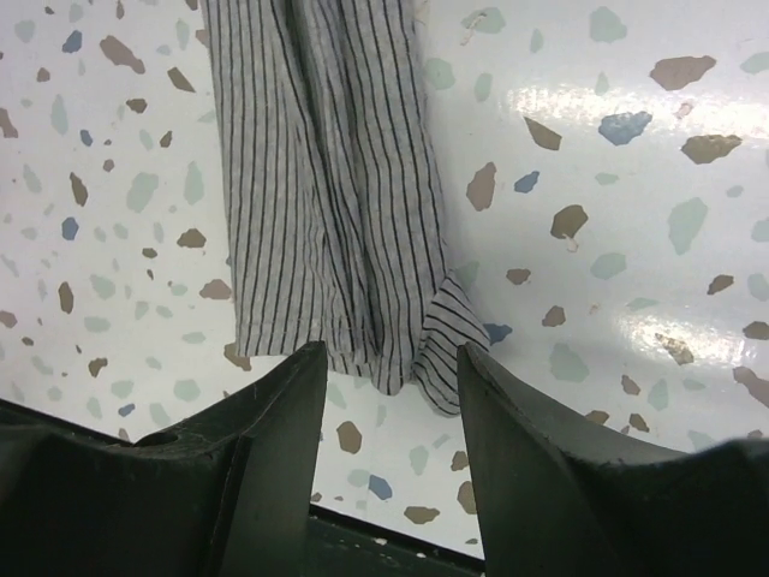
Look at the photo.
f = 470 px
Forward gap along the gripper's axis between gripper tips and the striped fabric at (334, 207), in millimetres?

89

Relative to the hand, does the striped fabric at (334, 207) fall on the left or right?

left

